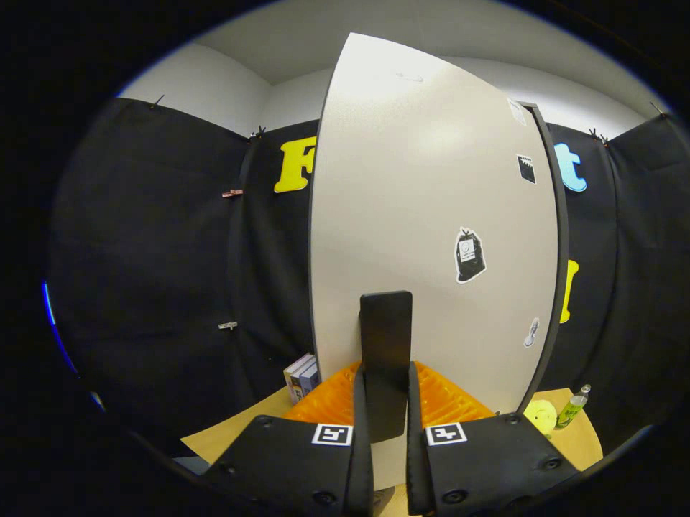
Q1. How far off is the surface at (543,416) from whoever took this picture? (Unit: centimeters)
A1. roughly 32.2cm

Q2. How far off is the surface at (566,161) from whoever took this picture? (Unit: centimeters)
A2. roughly 59.4cm

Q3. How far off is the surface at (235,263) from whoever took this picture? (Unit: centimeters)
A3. roughly 104.8cm

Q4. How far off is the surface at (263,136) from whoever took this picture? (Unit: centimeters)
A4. roughly 110.6cm

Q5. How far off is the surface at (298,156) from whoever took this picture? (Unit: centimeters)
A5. roughly 100.9cm

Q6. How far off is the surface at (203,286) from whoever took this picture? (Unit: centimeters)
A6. roughly 92.0cm

